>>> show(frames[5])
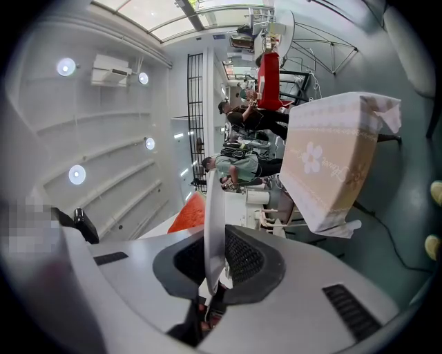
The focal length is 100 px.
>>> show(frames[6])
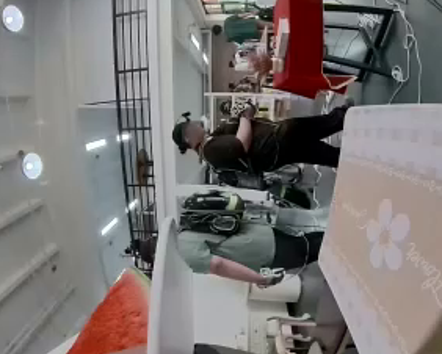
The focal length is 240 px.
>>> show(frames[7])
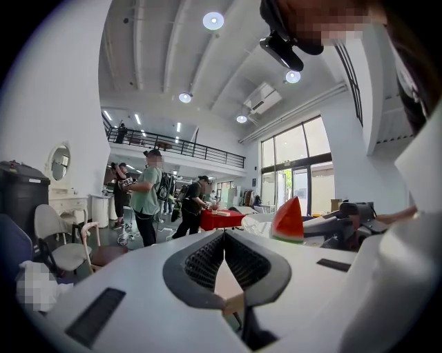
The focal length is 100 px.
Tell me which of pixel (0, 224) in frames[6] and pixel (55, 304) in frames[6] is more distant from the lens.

pixel (55, 304) in frames[6]

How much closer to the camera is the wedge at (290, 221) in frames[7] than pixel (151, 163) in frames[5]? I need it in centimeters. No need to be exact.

502 centimeters

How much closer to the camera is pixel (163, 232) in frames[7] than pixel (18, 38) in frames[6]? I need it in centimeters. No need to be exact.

176 centimeters

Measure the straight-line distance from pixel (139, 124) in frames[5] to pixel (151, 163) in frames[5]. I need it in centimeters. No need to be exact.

214 centimeters

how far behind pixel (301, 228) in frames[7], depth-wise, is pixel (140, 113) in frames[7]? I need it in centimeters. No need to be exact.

392 centimeters

